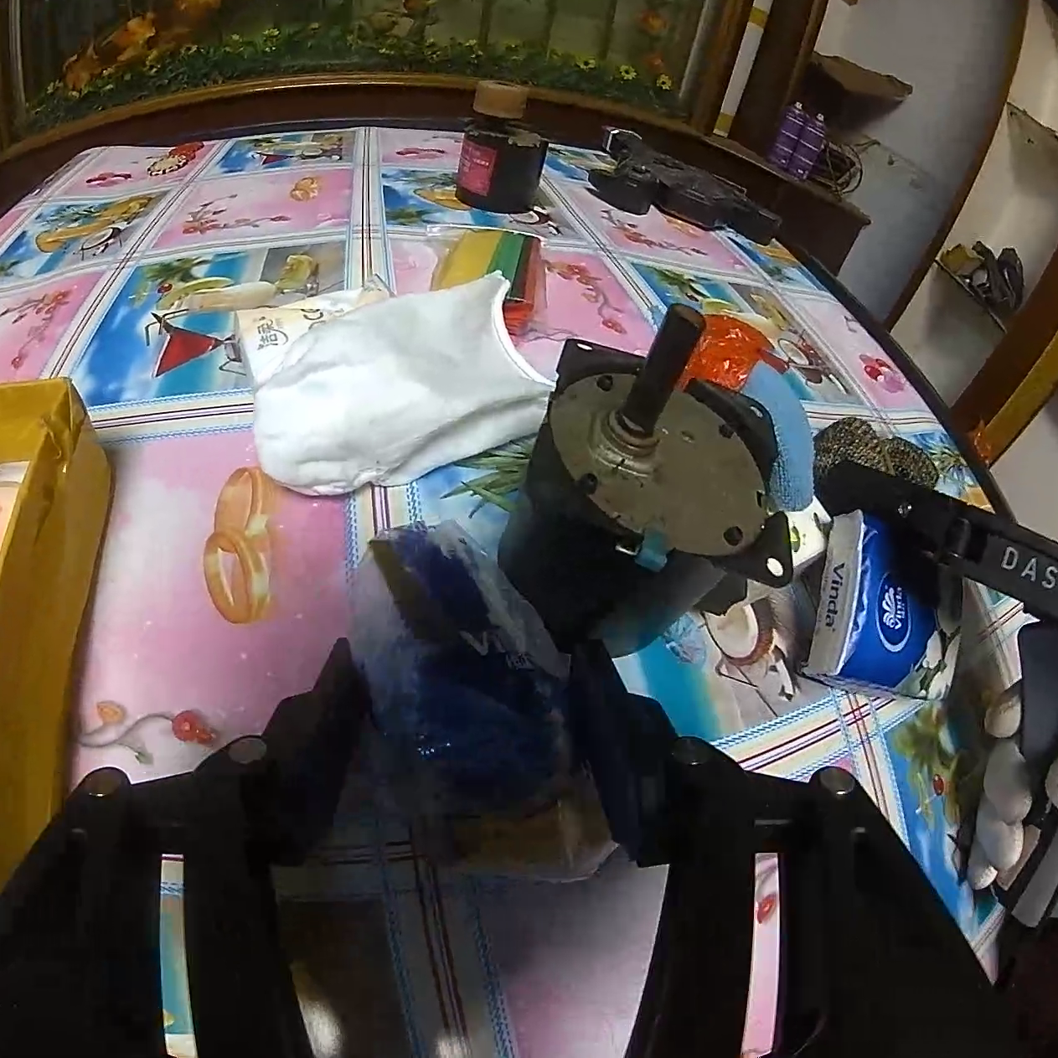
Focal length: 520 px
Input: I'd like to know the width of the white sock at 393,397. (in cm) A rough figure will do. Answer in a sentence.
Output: From the image, the width of the white sock at 393,397 is estimated at 6 cm.
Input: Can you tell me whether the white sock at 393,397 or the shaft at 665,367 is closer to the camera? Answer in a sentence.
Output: Of the white sock at 393,397 and the shaft at 665,367, the camera is closer to the shaft.
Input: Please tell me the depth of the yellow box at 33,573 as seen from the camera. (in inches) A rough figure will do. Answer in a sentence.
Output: In this image, the depth of the yellow box at 33,573 is roughly 4 in.
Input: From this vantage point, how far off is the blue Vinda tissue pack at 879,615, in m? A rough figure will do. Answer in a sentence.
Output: From the viewpoint of this photo, the blue Vinda tissue pack at 879,615 is 0.12 m away.
